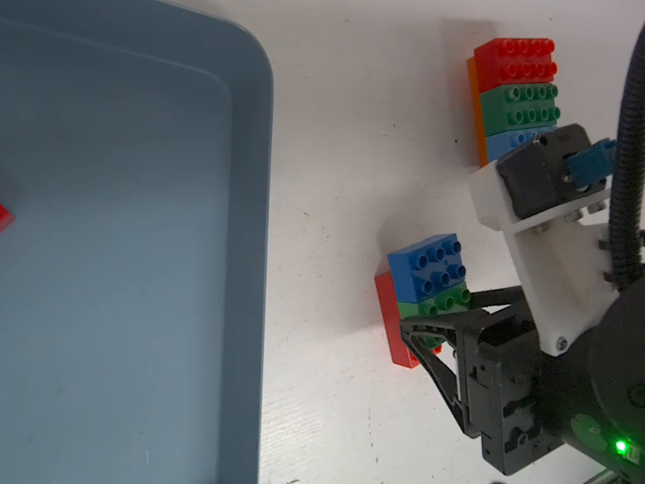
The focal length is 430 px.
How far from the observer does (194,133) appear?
0.819 feet

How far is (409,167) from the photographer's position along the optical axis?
1.125 ft

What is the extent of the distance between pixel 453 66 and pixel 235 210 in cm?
22.8

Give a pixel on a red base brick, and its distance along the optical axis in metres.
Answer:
[388, 317], 0.319 metres

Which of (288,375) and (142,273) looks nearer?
(142,273)

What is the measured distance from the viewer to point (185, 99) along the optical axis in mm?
247

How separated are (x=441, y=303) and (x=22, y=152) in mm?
267

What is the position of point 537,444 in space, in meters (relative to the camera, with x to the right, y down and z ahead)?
(0.115, 0.103, 0.245)

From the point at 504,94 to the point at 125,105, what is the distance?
271 millimetres

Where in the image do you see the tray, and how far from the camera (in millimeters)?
(34,415), 197 millimeters

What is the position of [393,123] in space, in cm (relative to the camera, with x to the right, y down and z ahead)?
(5.1, -8.2, 33.6)

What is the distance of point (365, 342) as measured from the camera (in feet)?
1.029

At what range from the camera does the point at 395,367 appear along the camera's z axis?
329 millimetres

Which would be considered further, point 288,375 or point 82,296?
point 288,375

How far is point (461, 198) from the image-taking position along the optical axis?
373 mm

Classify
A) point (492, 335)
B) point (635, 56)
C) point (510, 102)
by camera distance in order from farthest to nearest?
1. point (510, 102)
2. point (492, 335)
3. point (635, 56)

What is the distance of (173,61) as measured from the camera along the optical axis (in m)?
0.244

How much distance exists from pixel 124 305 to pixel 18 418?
72mm

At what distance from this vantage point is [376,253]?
32.2 centimetres
